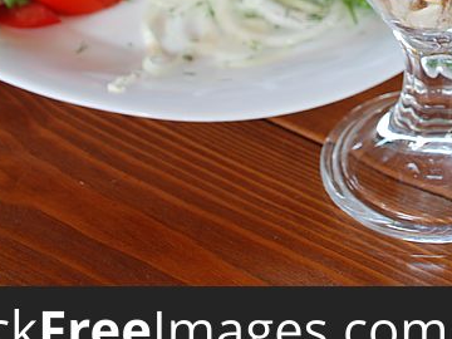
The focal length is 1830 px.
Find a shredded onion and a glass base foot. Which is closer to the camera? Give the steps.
Shredded onion: at (229, 6), depth ≈ 70.9 cm
Glass base foot: at (435, 171), depth ≈ 63.7 cm
Depths: 63.7 < 70.9
Closer to the camera: glass base foot
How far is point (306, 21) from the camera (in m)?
0.703
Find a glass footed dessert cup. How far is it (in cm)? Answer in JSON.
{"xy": [427, 11], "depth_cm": 59.7}
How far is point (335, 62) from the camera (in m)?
0.675
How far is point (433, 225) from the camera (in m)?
0.613
